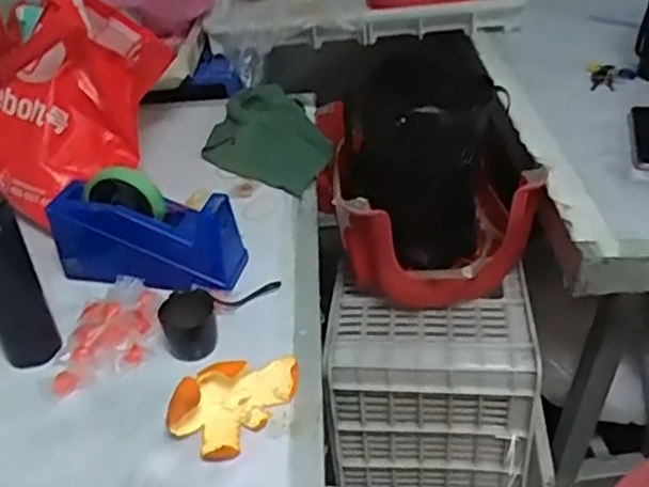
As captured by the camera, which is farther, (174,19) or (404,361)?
(174,19)

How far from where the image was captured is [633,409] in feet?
3.322

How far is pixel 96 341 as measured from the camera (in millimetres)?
667

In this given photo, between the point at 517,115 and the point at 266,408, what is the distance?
2.042 feet

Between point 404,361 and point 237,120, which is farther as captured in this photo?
point 237,120

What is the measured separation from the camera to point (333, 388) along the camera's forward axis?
87.5cm

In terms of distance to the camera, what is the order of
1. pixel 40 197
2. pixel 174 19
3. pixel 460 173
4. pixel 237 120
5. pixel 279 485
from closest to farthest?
pixel 279 485 < pixel 40 197 < pixel 460 173 < pixel 237 120 < pixel 174 19

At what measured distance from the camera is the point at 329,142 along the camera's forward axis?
97.5cm

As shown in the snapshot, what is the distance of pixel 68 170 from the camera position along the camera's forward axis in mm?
831

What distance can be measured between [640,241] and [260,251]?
419 millimetres

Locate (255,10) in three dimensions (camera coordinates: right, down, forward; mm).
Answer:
(-125, -424, 1231)

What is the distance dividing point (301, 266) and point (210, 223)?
4.75 inches

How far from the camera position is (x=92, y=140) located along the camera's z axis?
33.60 inches

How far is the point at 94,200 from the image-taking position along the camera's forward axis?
722mm

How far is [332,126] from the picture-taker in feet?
3.344

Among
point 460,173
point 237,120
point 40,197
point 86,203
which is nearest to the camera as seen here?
point 86,203

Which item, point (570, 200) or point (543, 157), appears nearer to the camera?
point (570, 200)

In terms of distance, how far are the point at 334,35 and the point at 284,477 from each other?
89.9 centimetres

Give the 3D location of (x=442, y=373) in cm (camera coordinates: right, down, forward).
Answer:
(14.5, 16.0, 83.4)

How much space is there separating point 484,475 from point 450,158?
1.444ft

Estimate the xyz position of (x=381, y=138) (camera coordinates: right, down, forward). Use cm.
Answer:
(7.7, -14.2, 91.1)

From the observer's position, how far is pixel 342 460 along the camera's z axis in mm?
963

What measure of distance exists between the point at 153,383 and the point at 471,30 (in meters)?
0.976
